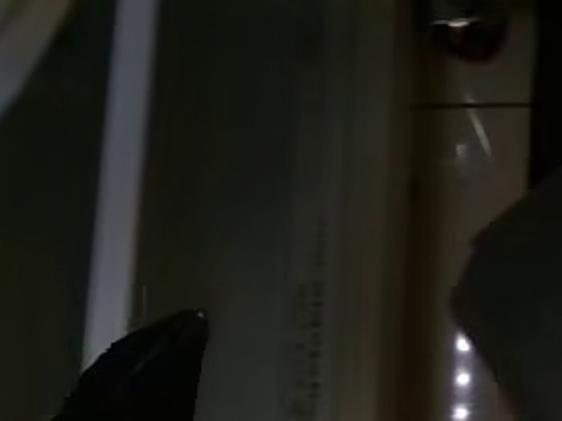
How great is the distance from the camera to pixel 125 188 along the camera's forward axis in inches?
8.37

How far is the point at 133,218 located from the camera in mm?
211

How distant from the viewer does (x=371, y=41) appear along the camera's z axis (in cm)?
44.5

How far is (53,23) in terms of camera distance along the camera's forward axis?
0.225 metres

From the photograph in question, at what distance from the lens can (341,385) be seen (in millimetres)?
393

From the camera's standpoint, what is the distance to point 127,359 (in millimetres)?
95

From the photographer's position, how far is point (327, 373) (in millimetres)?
381

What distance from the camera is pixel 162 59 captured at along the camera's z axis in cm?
22.5
